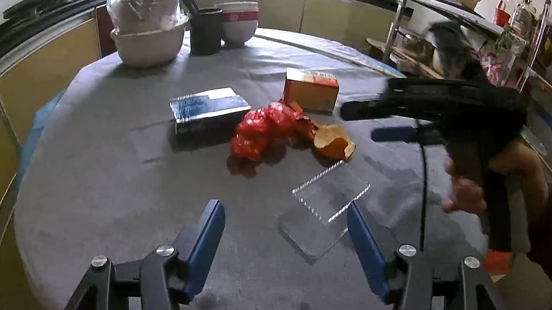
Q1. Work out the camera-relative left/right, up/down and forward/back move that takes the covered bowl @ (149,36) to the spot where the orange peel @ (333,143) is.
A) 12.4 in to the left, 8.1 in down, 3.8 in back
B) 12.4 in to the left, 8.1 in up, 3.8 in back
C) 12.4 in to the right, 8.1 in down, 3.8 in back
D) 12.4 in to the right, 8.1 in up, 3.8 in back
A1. C

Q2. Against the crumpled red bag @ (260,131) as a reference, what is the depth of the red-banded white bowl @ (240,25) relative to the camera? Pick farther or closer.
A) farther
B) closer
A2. A

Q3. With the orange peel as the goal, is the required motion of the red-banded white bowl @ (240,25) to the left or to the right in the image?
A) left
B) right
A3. B

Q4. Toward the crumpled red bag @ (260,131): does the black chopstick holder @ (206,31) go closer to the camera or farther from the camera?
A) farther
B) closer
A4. B

